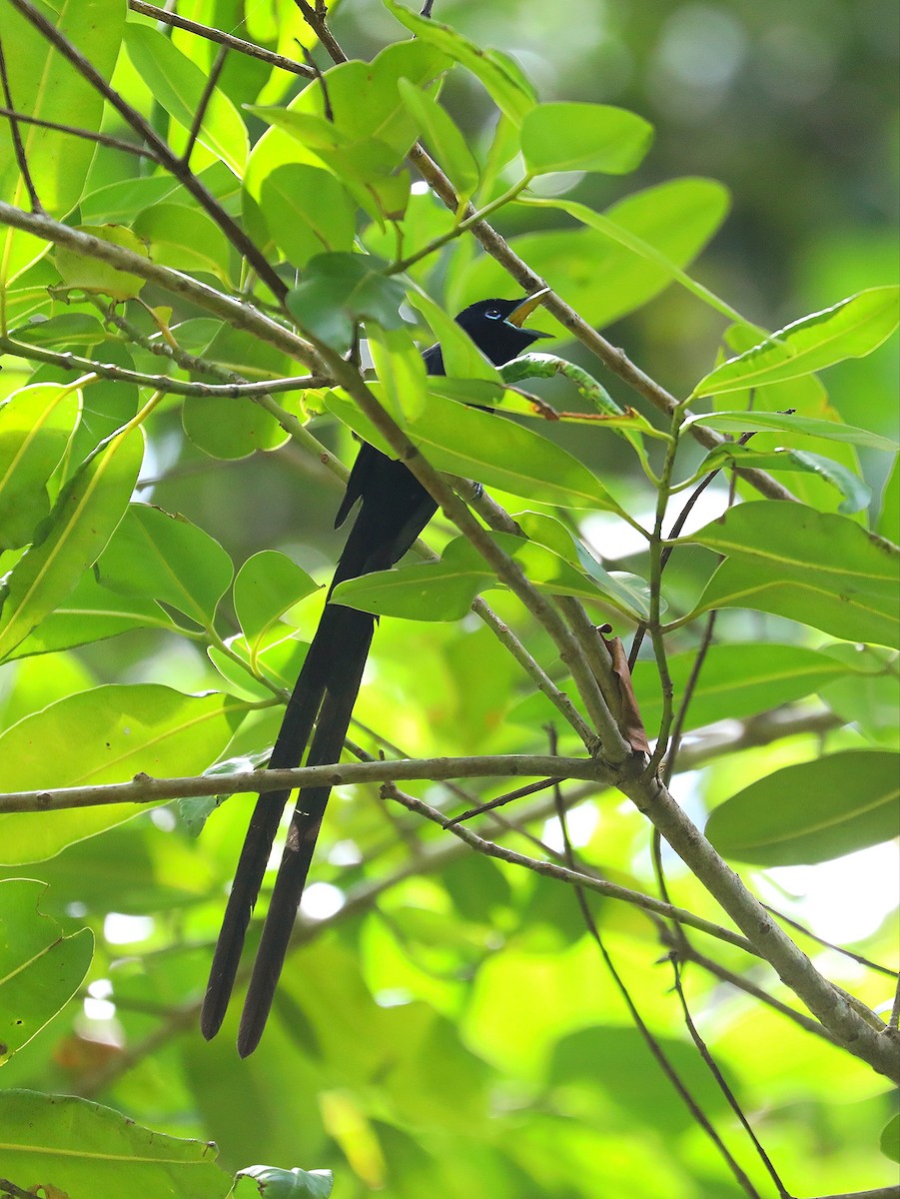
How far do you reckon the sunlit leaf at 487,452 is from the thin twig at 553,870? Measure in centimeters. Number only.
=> 17.5
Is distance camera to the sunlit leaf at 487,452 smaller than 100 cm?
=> Yes
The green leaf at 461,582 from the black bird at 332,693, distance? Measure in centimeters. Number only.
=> 15.8
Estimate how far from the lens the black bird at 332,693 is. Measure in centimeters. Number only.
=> 81.0
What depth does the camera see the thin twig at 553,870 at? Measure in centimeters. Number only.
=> 70.7
